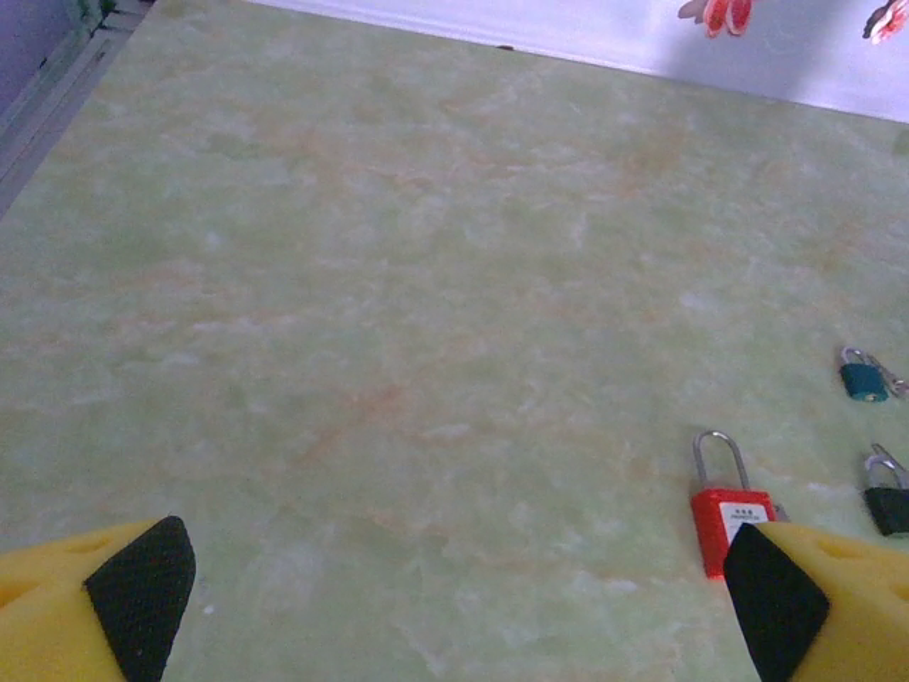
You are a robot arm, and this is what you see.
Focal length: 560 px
Q: Still short of the key located at (888, 506) after the jaws advance 0.31 m straight ahead? Yes or no?
A: No
Q: Compute the lateral displacement of the padlock located at (727, 505) from the center of the fingertips. (in metres)
A: Something like 0.147 m right.
Q: how far left or right do the fingers have to go to be in line with the key located at (888, 506)
(in metres)
A: Roughly 0.257 m right.
Q: Along the approach axis only, how far from the fingertips to the padlock located at (727, 505), in metres?
A: Approx. 0.158 m.
